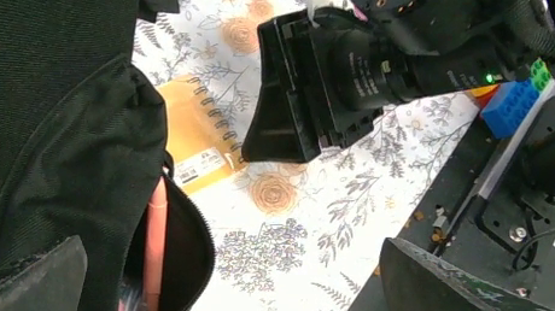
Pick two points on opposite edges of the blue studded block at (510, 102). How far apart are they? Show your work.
True size ≈ 6.2 cm
Endpoints: (491, 131), (526, 80)
Size in the image = √((526 - 491)² + (131 - 80)²) = 62 px
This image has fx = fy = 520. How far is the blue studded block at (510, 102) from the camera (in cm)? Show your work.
Distance = focal length · true size / size in the image = 520 · 6.2 / 62 = 52.0 cm
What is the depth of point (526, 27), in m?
0.256
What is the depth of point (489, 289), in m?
0.102
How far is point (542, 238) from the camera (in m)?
0.485
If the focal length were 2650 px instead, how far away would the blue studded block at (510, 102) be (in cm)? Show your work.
Distance = focal length · true size / size in the image = 2650 · 6.2 / 62 = 265.0 cm
